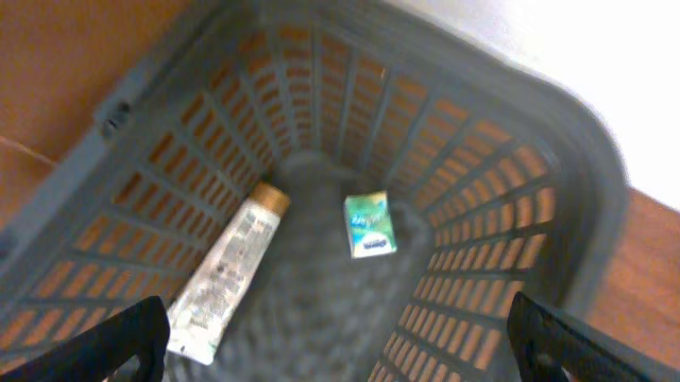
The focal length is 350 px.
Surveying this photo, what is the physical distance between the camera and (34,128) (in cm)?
34.2

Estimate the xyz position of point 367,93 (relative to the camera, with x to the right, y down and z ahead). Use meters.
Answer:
(0.022, -0.084, 0.296)

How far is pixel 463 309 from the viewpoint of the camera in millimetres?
281

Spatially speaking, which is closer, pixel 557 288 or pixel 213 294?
pixel 557 288

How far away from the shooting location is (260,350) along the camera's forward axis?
1.324 ft

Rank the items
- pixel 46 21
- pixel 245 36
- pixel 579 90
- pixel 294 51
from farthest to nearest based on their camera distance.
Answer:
pixel 579 90
pixel 46 21
pixel 294 51
pixel 245 36

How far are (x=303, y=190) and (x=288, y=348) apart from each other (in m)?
0.193

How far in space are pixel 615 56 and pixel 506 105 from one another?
0.850 ft

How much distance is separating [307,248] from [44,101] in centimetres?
31.4

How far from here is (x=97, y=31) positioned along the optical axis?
349 millimetres

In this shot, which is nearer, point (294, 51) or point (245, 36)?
point (245, 36)

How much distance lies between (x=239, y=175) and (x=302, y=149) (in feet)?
0.342

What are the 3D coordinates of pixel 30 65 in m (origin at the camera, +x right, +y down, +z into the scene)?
(-0.286, -0.117, 0.314)

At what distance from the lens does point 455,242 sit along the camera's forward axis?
37.2 cm

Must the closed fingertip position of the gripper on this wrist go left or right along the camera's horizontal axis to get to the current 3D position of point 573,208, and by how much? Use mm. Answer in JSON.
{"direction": "right", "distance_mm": 144}

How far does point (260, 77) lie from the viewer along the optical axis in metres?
0.304

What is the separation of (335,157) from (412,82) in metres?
0.216

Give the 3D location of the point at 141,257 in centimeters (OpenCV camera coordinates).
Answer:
(-17.3, 5.7, 29.8)

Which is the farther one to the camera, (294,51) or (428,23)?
(294,51)

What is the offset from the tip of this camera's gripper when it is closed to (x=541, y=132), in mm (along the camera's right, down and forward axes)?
(129, -72, 125)

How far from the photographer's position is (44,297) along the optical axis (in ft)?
0.742

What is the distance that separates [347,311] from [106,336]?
369mm

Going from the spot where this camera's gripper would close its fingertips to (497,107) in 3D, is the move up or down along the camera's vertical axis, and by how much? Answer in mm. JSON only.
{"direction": "up", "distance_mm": 90}

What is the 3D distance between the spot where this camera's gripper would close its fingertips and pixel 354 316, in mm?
341

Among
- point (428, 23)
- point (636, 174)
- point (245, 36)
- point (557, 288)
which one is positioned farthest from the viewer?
point (636, 174)

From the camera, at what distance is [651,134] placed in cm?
42.3

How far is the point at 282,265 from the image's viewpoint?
1.405 feet
